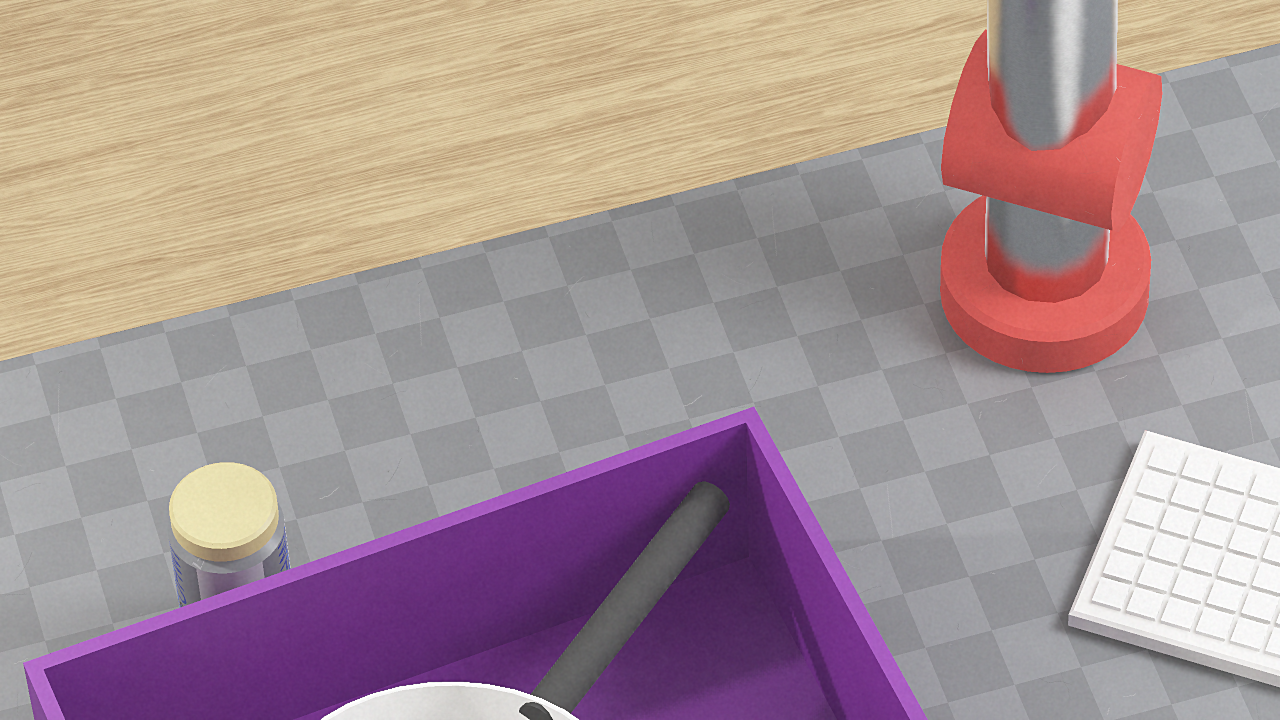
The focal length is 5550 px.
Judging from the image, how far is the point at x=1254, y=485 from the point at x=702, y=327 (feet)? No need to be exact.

~1 ft

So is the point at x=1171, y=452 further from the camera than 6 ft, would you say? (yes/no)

yes

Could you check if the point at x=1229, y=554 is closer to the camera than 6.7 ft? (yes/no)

no

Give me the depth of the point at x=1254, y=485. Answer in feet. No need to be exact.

~10 ft

